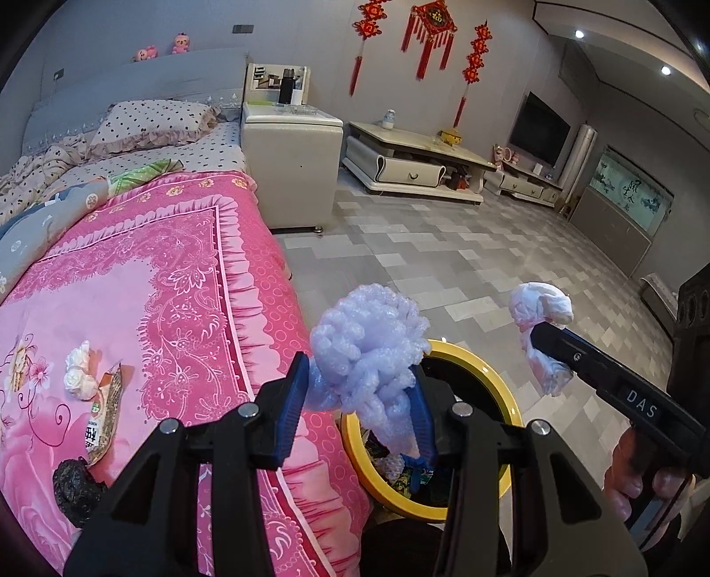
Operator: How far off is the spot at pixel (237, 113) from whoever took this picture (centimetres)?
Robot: About 141.0 centimetres.
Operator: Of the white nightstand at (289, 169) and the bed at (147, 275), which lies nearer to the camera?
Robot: The bed.
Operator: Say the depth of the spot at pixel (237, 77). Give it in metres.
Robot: That's 1.281 metres.
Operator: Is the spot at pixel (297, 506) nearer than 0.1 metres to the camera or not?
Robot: No
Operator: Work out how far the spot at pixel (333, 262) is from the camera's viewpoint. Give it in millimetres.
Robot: About 1265 millimetres from the camera.
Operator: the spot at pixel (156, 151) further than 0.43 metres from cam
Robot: Yes
